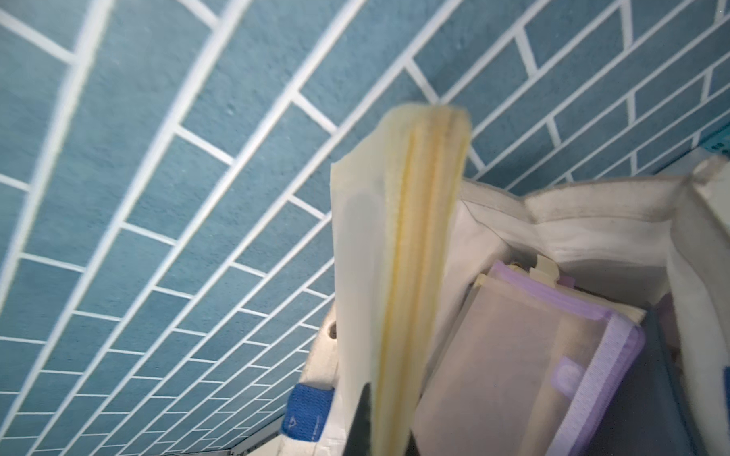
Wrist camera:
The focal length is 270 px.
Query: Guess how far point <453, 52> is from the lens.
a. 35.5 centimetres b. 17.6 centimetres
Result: b
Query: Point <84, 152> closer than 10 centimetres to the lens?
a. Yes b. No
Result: b
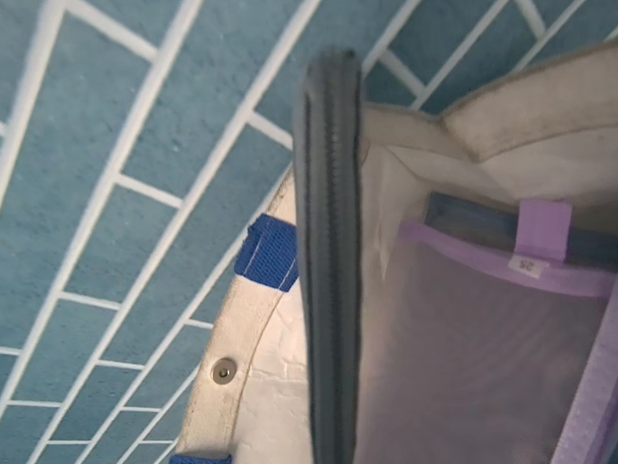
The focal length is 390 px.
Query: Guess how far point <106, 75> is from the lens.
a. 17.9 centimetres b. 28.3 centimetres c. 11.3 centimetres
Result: a
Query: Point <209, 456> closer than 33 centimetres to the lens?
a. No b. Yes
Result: b
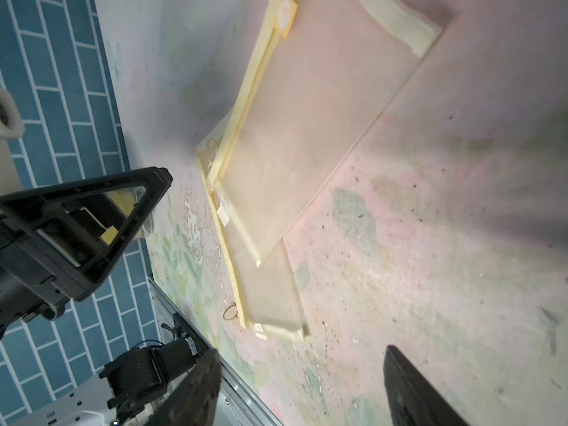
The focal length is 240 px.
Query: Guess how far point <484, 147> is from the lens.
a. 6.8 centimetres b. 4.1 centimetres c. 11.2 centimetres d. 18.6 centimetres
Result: c
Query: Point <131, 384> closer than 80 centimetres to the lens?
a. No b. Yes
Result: b
